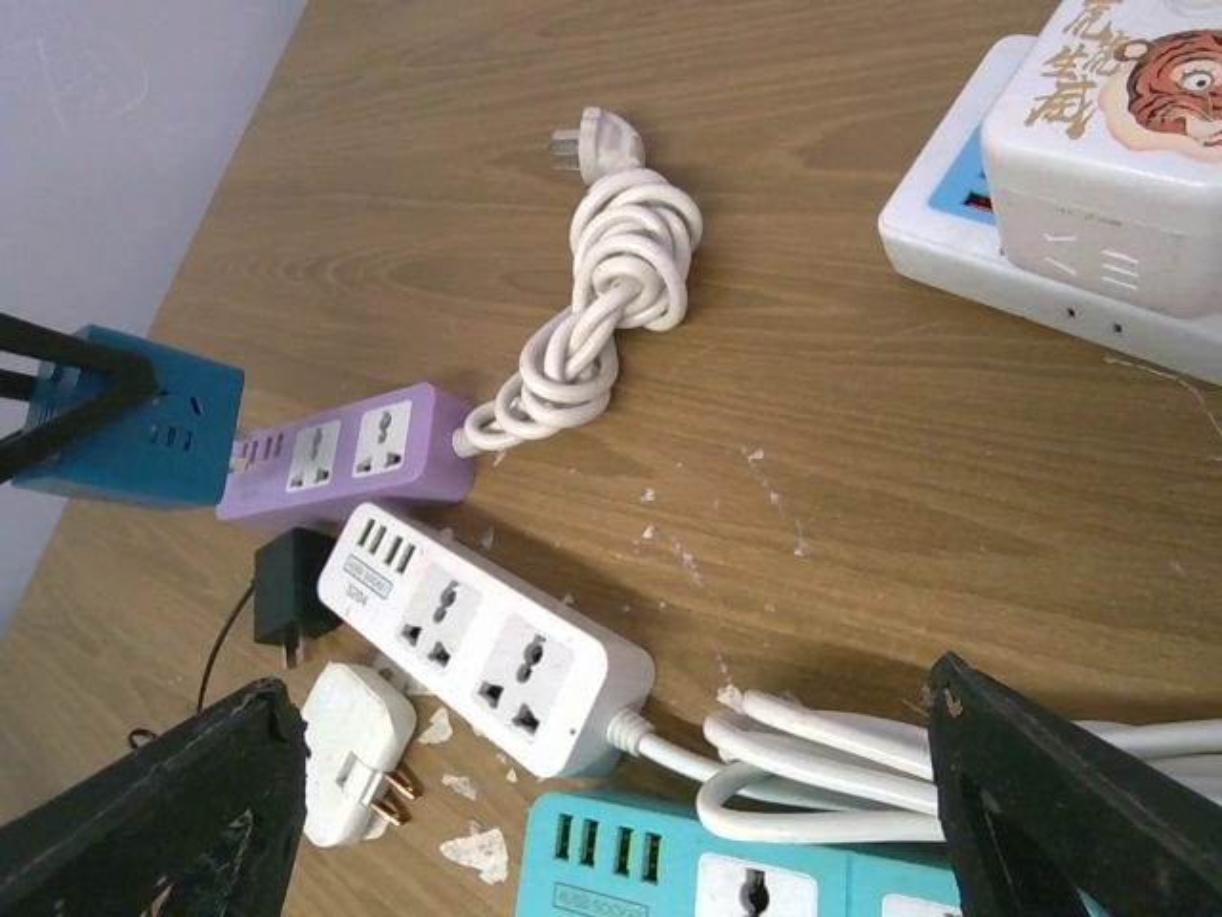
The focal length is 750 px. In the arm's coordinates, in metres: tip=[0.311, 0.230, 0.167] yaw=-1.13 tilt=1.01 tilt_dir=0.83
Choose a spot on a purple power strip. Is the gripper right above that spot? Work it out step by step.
Purple power strip: at (384, 447)
Going straight down, the gripper lands at: (865, 762)
Error right in the image: about -0.196 m
Error up in the image: about 0.140 m
Image right, in the arm's axes = (cos(yaw), sin(yaw)) = (cos(-1.13), sin(-1.13)) = (0.427, -0.904)
Image up, in the arm's axes = (-sin(yaw), cos(yaw)) = (0.904, 0.427)
Move = error right * image right + error up * image up = -0.196 * (0.427, -0.904) + 0.140 * (0.904, 0.427) = (0.043, 0.237) m
New position = tip + move = (0.311, 0.230) + (0.043, 0.237) = (0.354, 0.467) m
Distance to move = sqrt(0.043^2 + 0.237^2) = 0.241 m
Lined up (within 0.02 m)? 0.241 >= 0.02, so no
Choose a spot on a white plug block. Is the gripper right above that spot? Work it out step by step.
White plug block: at (524, 667)
Going straight down, the gripper lands at: (865, 762)
Error right in the image: about -0.115 m
Error up in the image: about 0.035 m
Image right, in the arm's axes = (cos(yaw), sin(yaw)) = (cos(-1.13), sin(-1.13)) = (0.427, -0.904)
Image up, in the arm's axes = (-sin(yaw), cos(yaw)) = (0.904, 0.427)
Move = error right * image right + error up * image up = -0.115 * (0.427, -0.904) + 0.035 * (0.904, 0.427) = (-0.017, 0.119) m
New position = tip + move = (0.311, 0.230) + (-0.017, 0.119) = (0.294, 0.349) m
Distance to move = sqrt((-0.017)^2 + 0.119^2) = 0.120 m
Lined up (within 0.02 m)? 0.120 >= 0.02, so no
